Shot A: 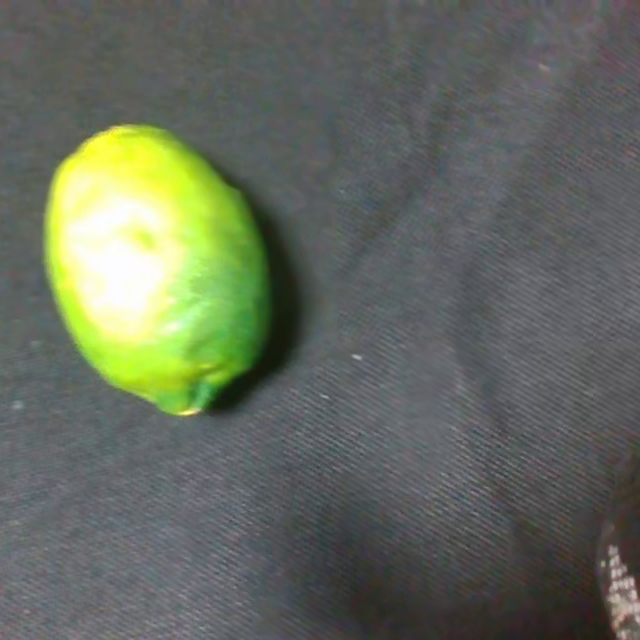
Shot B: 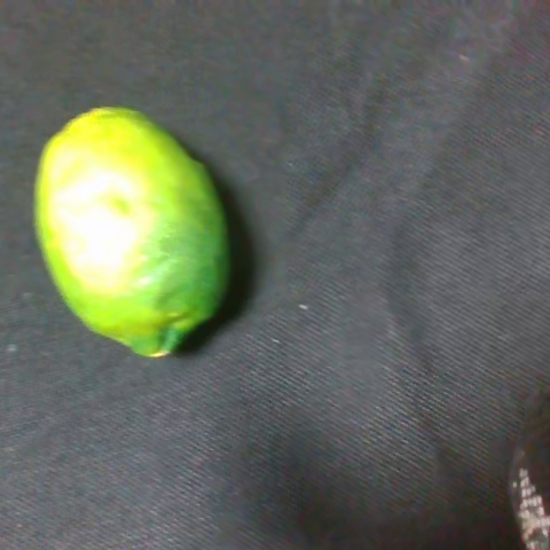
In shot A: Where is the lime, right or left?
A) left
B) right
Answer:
A) left
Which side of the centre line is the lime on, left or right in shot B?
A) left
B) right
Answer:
A) left
